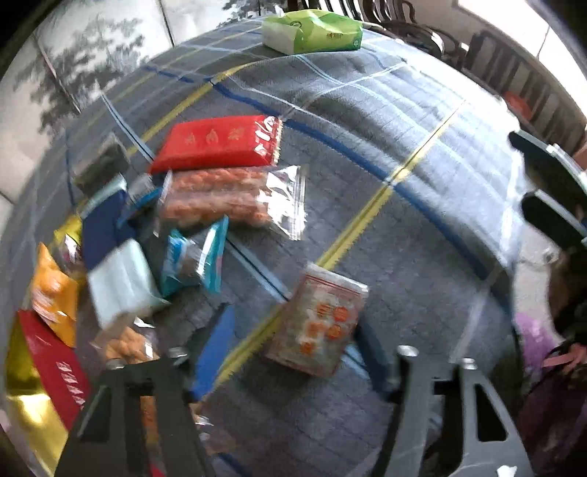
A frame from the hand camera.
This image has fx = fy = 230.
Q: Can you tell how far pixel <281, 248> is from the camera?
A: About 0.133 metres.
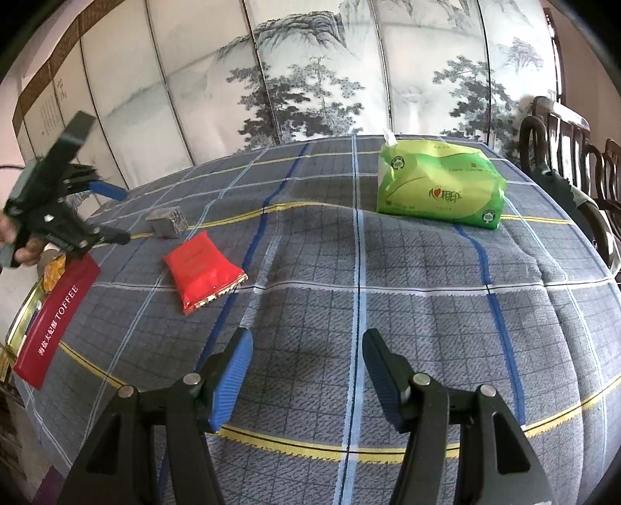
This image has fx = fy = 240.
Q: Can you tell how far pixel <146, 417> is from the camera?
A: About 0.055 metres.
